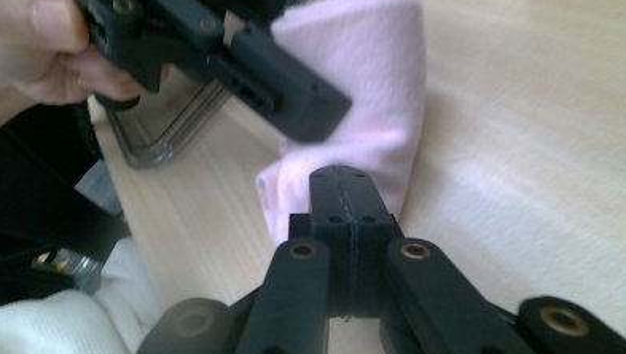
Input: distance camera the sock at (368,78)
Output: Approx. 10.2 cm.
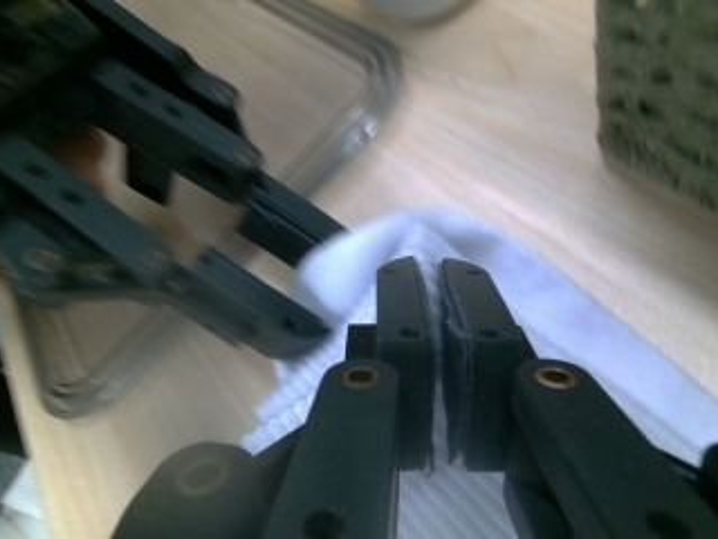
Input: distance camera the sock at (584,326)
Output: Approx. 11.6 cm.
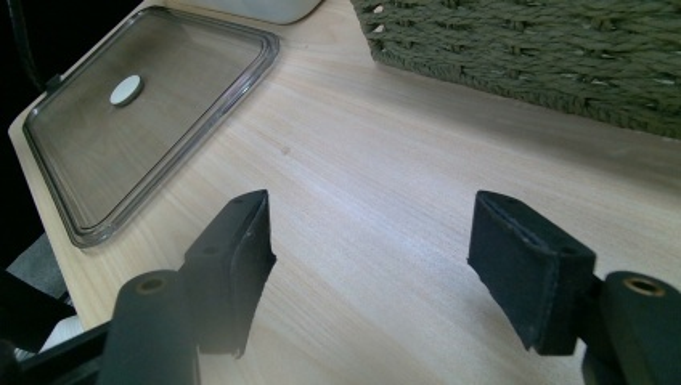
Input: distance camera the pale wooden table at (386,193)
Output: Approx. 16.5 cm.
